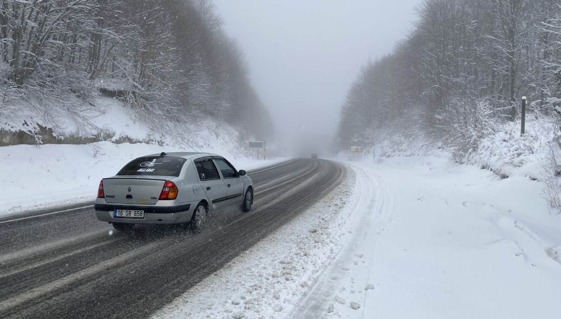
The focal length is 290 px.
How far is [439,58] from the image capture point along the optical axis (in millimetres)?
27953

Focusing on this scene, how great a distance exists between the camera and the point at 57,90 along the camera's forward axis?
13.4 metres

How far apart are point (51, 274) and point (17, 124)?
11.2 meters

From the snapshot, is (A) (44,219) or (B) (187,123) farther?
(B) (187,123)

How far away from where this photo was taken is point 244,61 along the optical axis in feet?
190

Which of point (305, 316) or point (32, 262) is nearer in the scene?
point (305, 316)

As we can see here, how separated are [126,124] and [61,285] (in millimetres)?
17185

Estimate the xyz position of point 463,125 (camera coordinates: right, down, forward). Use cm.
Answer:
(1081, -203, 1698)

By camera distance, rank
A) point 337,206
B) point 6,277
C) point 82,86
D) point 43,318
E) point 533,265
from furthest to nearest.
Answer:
point 82,86, point 337,206, point 533,265, point 6,277, point 43,318

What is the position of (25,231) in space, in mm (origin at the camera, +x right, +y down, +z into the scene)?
(-4924, 1383, 5543)

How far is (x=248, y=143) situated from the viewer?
115 feet

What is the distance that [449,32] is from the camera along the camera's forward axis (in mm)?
26859

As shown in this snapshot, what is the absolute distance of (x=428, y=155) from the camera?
24.9m

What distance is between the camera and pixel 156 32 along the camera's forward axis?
20641 mm

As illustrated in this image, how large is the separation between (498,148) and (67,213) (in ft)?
51.1

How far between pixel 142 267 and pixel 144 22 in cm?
2059

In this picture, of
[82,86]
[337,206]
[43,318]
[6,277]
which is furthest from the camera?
[82,86]

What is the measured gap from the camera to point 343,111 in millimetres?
69125

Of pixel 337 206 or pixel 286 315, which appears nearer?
pixel 286 315

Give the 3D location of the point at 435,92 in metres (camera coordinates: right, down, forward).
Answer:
(15.77, -6.80, 29.36)

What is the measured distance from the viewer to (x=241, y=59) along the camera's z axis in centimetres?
5678

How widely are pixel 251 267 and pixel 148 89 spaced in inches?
823

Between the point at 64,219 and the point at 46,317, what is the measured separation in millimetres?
4561
